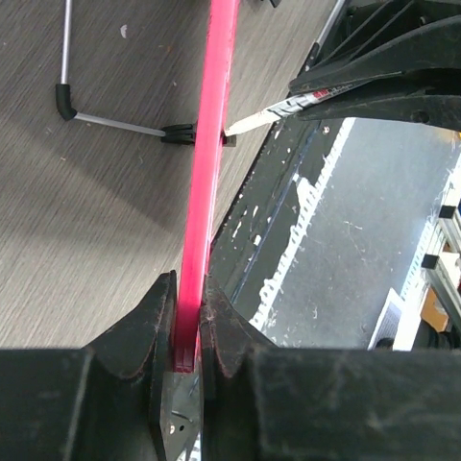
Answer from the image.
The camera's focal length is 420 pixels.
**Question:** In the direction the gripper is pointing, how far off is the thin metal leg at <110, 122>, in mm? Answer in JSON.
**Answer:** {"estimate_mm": 198}

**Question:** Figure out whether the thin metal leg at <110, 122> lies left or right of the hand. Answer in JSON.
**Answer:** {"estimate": "left"}

